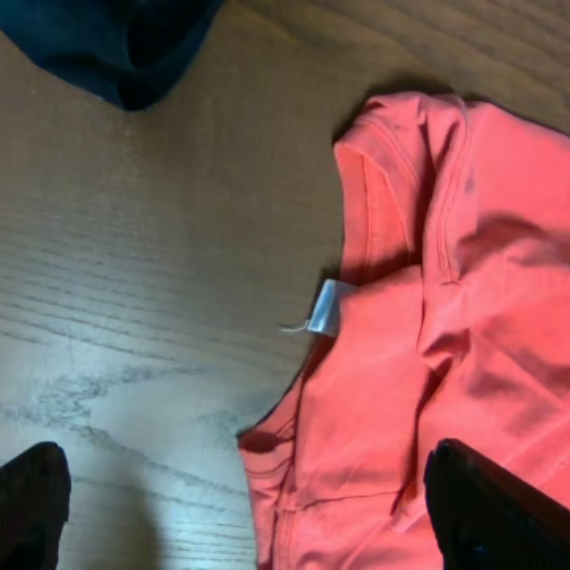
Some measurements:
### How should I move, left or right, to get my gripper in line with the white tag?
Should be right.

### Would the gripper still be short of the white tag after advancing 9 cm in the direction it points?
yep

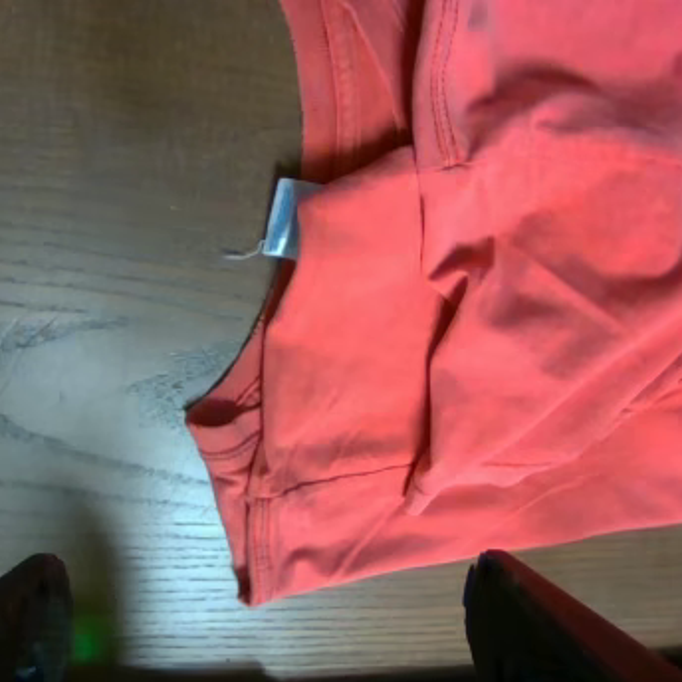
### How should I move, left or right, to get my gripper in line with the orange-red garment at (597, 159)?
Should be right.

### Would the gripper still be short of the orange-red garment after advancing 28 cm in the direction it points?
nope

